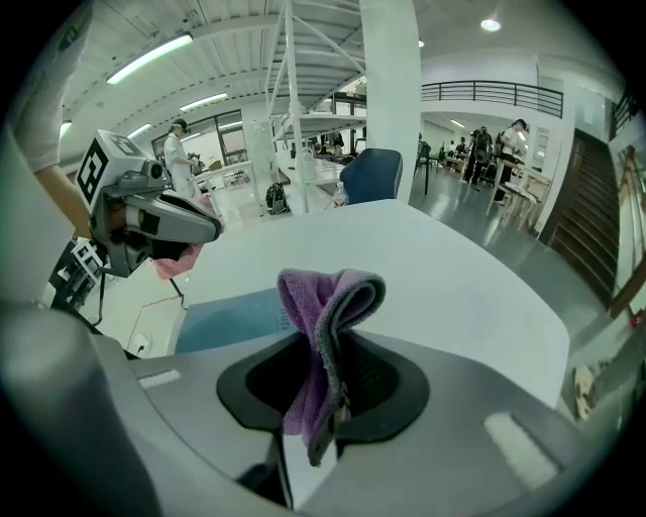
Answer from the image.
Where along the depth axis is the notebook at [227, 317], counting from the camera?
0.178 metres
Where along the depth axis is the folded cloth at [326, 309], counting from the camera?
0.090 metres
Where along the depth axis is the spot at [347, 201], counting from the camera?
0.803 metres
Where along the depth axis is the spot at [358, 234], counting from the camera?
0.326 metres
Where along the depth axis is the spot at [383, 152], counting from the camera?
0.681 metres
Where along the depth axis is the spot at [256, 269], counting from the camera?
0.256 metres
